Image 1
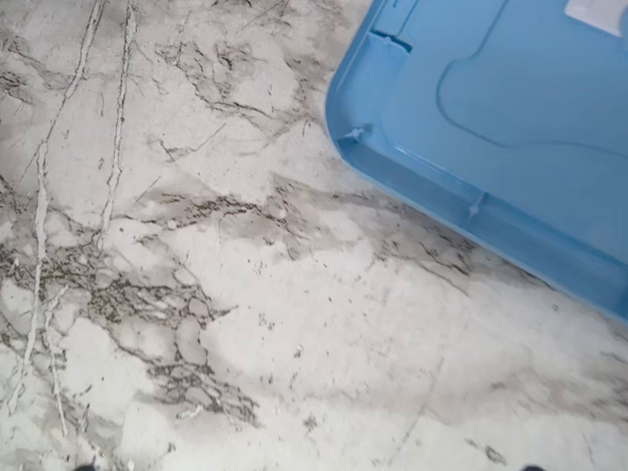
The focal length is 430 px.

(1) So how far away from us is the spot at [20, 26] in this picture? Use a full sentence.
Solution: The camera is separated from the spot at [20, 26] by 29.8 centimeters.
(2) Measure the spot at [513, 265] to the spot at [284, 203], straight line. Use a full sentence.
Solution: Measured point to point, the spot at [513, 265] and the spot at [284, 203] are 11.8 centimeters apart.
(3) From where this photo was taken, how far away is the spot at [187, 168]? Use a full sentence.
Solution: The distance between the lens and the spot at [187, 168] is 24.9 centimeters.
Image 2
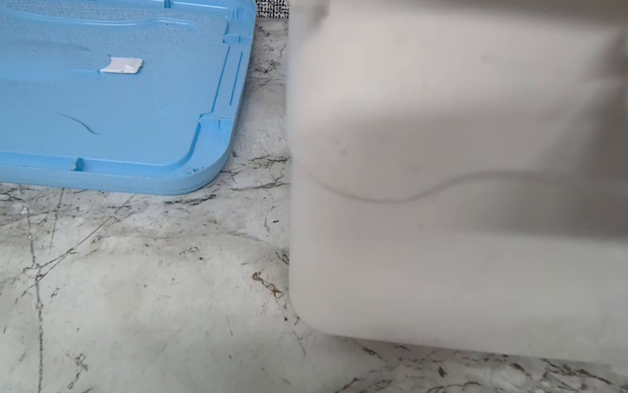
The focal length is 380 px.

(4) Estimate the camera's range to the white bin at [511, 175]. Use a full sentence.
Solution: The distance from the camera to the white bin at [511, 175] is 8.9 centimeters.
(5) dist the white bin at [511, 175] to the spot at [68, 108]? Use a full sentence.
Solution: As the crow flies, the white bin at [511, 175] to the spot at [68, 108] is 27.2 centimeters.
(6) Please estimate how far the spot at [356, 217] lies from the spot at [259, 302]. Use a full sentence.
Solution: The distance from the spot at [356, 217] to the spot at [259, 302] is 10.0 centimeters.
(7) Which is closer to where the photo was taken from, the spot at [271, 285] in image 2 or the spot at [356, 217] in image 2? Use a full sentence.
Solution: Of the spot at [271, 285] in image 2 and the spot at [356, 217] in image 2, the one in front from the camera's view is the spot at [356, 217] in image 2.
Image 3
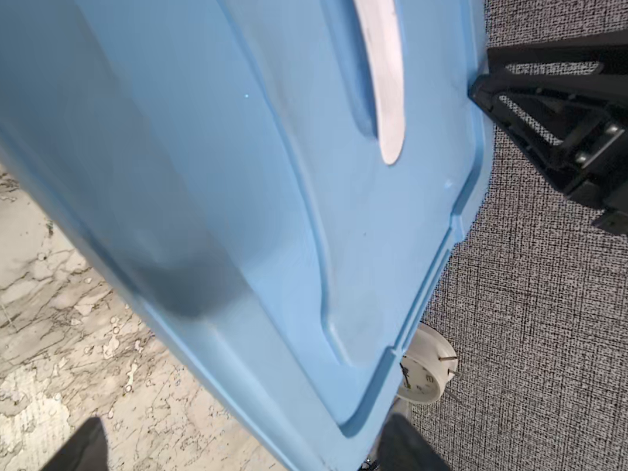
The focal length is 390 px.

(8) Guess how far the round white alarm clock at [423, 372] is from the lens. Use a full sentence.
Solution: The camera is separated from the round white alarm clock at [423, 372] by 57.0 centimeters.
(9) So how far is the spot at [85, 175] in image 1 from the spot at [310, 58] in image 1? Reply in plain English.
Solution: Straight-line distance, the spot at [85, 175] in image 1 to the spot at [310, 58] in image 1: 15.3 centimeters.
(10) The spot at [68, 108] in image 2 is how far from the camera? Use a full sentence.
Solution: The camera is separated from the spot at [68, 108] in image 2 by 24.9 centimeters.
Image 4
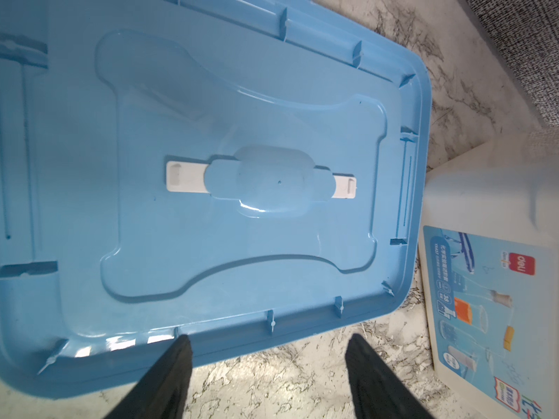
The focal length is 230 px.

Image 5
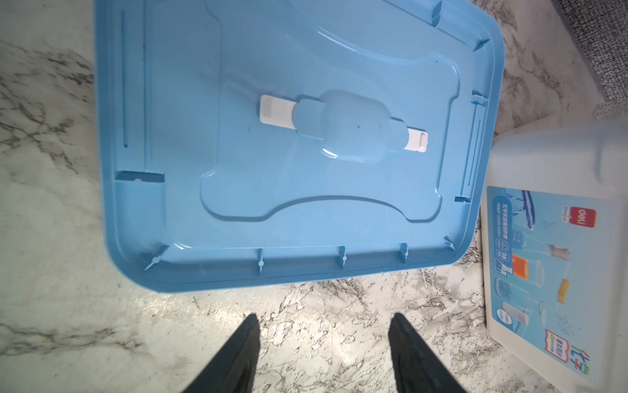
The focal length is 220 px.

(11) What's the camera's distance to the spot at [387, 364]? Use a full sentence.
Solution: The range from the camera to the spot at [387, 364] is 26.1 centimeters.
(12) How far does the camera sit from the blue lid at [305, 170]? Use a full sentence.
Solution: The image puts the blue lid at [305, 170] at a depth of 18.2 centimeters.
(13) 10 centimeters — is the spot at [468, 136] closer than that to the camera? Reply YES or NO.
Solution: NO
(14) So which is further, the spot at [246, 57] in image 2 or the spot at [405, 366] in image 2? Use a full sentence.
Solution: In terms of distance to the camera, between the spot at [246, 57] in image 2 and the spot at [405, 366] in image 2 the larger belongs to the spot at [246, 57] in image 2.
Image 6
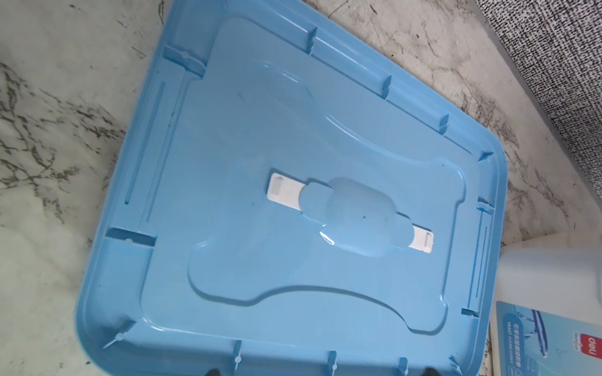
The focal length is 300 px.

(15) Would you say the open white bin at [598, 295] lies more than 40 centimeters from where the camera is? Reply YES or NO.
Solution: NO
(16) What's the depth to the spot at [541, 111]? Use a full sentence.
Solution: The distance from the camera to the spot at [541, 111] is 40.7 centimeters.
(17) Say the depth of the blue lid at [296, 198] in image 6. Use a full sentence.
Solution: In camera coordinates, the blue lid at [296, 198] in image 6 has a depth of 21.9 centimeters.
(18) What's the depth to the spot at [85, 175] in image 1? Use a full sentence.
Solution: Looking through the camera, the spot at [85, 175] in image 1 is about 26.4 centimeters away.
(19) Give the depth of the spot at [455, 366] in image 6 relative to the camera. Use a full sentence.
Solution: The range from the camera to the spot at [455, 366] in image 6 is 26.9 centimeters.
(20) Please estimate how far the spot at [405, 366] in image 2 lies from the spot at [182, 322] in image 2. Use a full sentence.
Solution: The actual distance between the spot at [405, 366] in image 2 and the spot at [182, 322] in image 2 is close to 10.6 centimeters.
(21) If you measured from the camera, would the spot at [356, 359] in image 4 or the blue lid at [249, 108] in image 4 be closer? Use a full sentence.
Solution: Checking the spot at [356, 359] in image 4 against the blue lid at [249, 108] in image 4, the one with less depth is the spot at [356, 359] in image 4.
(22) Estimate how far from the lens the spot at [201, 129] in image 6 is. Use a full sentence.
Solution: Seen from the camera, the spot at [201, 129] in image 6 lies at a depth of 19.7 centimeters.
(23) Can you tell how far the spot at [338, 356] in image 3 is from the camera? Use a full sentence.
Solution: Looking through the camera, the spot at [338, 356] in image 3 is about 15.9 centimeters away.
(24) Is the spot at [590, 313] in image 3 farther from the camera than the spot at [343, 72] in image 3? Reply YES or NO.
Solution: YES
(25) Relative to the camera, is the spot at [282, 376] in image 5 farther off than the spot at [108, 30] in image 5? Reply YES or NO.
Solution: YES
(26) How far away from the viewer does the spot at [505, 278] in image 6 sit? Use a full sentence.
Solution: Looking through the camera, the spot at [505, 278] in image 6 is about 28.1 centimeters away.
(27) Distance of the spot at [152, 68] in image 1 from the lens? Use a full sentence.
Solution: Along the camera's viewing axis, the spot at [152, 68] in image 1 is 26.7 centimeters out.
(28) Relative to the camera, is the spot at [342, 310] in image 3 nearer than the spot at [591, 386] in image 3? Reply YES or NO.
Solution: YES
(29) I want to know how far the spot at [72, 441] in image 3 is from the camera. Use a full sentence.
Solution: The spot at [72, 441] in image 3 sits 7.4 centimeters from the camera.
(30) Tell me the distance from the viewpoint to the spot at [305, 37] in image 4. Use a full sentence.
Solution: The image puts the spot at [305, 37] in image 4 at a depth of 19.2 centimeters.
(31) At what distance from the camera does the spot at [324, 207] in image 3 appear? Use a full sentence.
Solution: Along the camera's viewing axis, the spot at [324, 207] in image 3 is 13.0 centimeters out.
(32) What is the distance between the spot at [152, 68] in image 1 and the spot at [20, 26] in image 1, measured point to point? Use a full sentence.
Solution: distance from the spot at [152, 68] in image 1 to the spot at [20, 26] in image 1 is roughly 11.5 centimeters
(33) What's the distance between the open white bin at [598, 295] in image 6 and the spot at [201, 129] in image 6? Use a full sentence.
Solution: The open white bin at [598, 295] in image 6 and the spot at [201, 129] in image 6 sit about 31.4 centimeters from each other.
